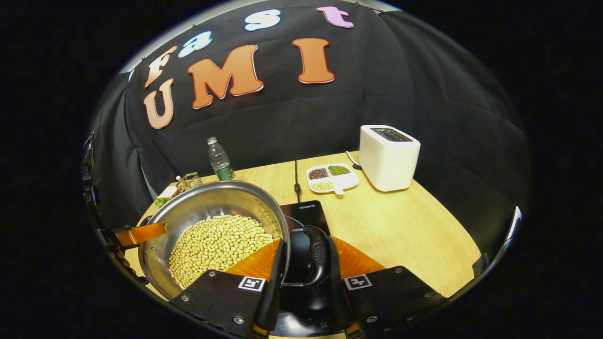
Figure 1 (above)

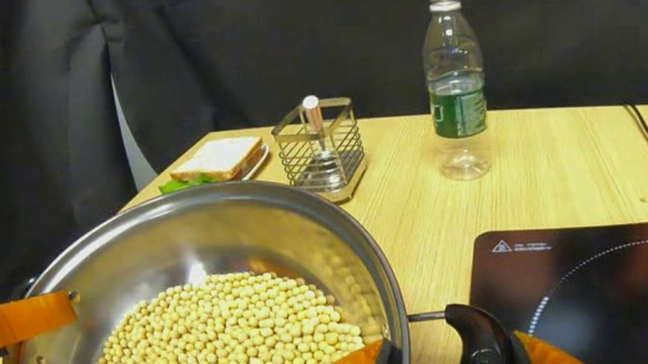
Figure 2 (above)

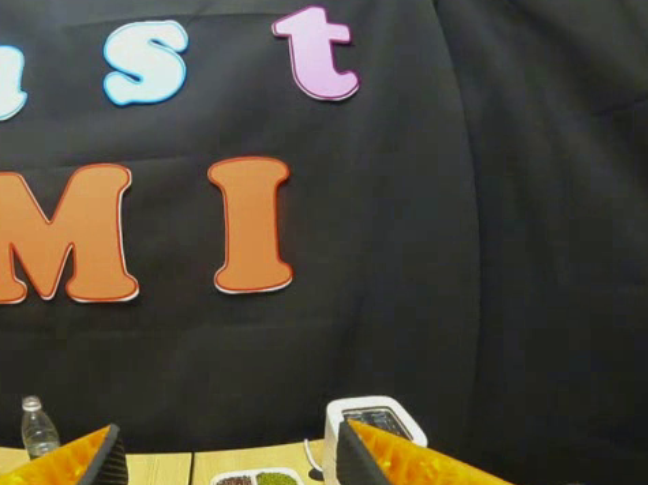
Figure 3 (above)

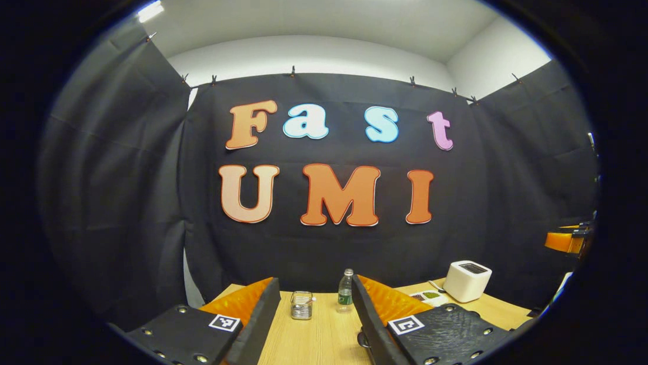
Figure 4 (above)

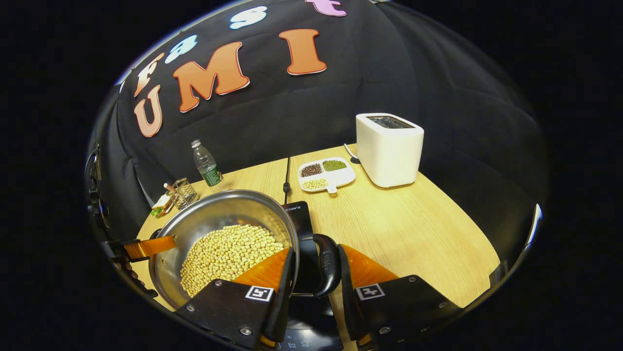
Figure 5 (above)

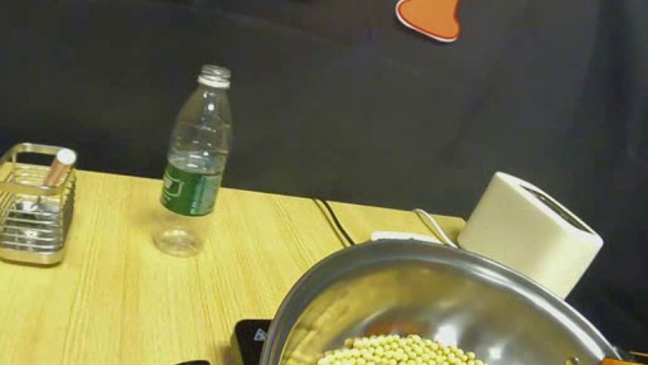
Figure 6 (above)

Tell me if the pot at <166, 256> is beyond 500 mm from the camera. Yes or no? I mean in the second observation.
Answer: No.
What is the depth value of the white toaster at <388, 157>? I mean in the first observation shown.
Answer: Around 319 mm.
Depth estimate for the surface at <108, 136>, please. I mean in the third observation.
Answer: Around 832 mm.
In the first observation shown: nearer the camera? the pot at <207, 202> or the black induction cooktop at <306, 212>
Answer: The pot.
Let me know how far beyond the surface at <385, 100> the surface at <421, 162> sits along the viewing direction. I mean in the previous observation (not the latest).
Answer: Around 151 mm.
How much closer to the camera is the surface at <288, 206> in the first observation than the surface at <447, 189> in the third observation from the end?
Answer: 436 mm.
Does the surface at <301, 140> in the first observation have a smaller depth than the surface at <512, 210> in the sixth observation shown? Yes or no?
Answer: No.
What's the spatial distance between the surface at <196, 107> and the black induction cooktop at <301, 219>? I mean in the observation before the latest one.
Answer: Around 701 mm.
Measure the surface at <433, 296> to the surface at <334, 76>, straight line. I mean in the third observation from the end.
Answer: Around 1366 mm.
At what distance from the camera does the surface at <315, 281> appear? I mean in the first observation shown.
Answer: Around 81 mm.
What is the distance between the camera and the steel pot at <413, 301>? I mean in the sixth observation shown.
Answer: Around 272 mm.
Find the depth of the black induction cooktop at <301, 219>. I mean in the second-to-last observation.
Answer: Around 277 mm.
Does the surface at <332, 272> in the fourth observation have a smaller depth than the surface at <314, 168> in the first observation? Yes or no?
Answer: No.
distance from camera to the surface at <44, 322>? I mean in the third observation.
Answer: Around 769 mm.
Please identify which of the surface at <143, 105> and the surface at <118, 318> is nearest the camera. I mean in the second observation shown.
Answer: The surface at <118, 318>.
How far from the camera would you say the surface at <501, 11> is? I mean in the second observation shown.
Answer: Around 538 mm.
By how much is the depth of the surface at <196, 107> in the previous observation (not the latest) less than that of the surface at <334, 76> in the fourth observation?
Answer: 452 mm.
